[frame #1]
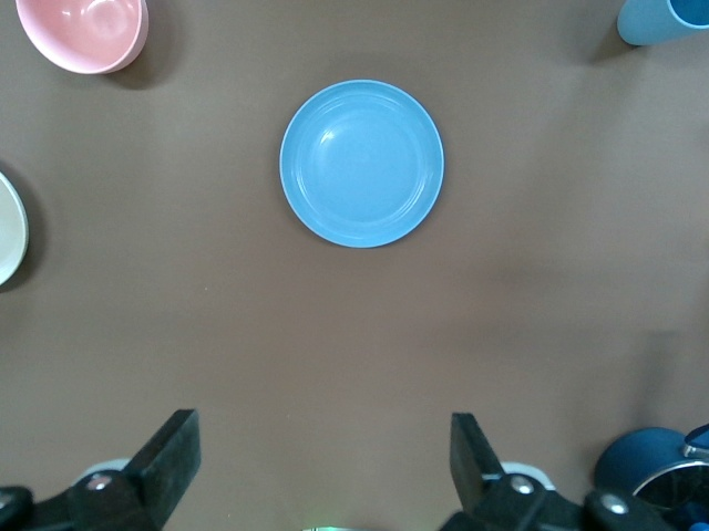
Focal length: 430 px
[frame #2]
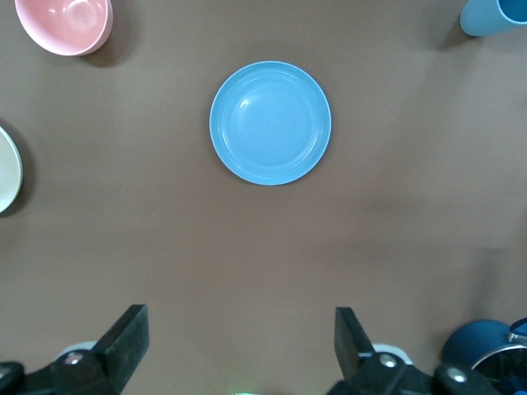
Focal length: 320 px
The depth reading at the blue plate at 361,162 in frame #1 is 21.1 inches.
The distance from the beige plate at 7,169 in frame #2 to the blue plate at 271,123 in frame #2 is 18.6 inches.
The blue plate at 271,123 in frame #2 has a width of 7.9 inches.
